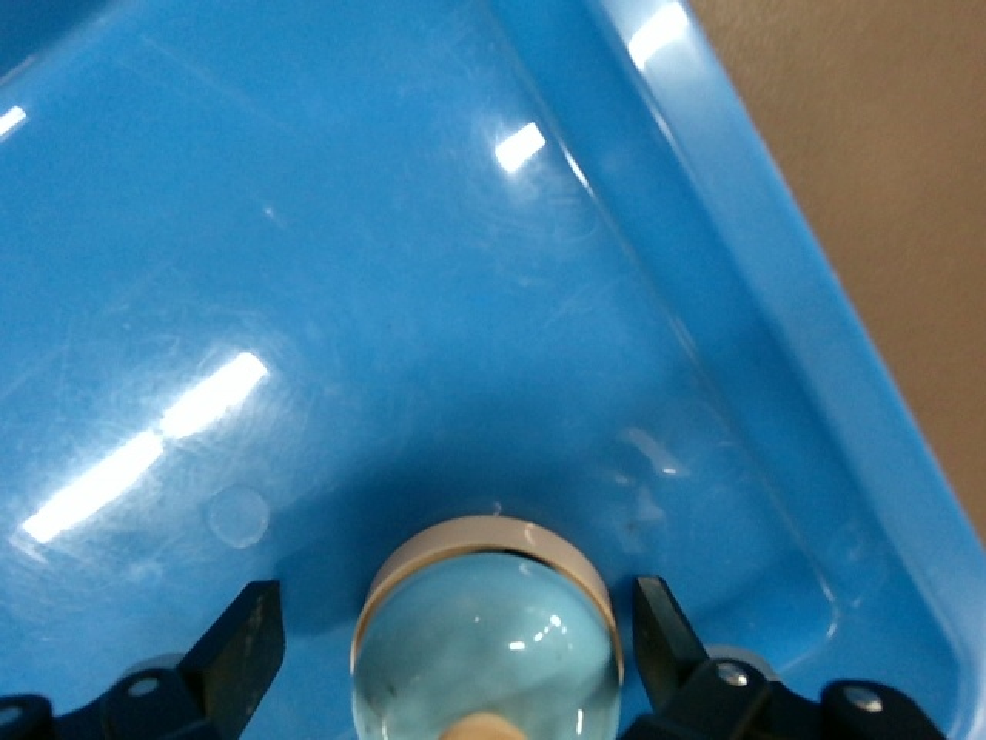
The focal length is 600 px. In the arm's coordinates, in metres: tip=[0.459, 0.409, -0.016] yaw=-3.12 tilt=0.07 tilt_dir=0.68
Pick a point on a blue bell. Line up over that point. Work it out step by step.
Blue bell: pixel (490, 649)
Spot straight below the gripper: (457, 589)
Gap right in the picture ≈ 0.011 m
Gap up in the picture ≈ 0.011 m (measured in the arm's xy plane; from this camera angle, the point appears below the landing spot)
Picture right, in the arm's axes = (cos(yaw), sin(yaw)) = (cos(-3.12), sin(-3.12)) = (-1.000, -0.022)
Picture up, in the arm's axes = (-sin(yaw), cos(yaw)) = (0.022, -1.000)
Move = gap right * picture right + gap up * picture up = 0.011 * (-1.000, -0.022) + 0.011 * (0.022, -1.000) = (-0.011, -0.011) m
New position = tip + move = (0.459, 0.409) + (-0.011, -0.011) = (0.448, 0.398) m
Length of the move = sqrt((-0.011)^2 + (-0.011)^2) = 0.016 m
Lined up before moving (within 0.02 m)? 0.016 < 0.02, so yes
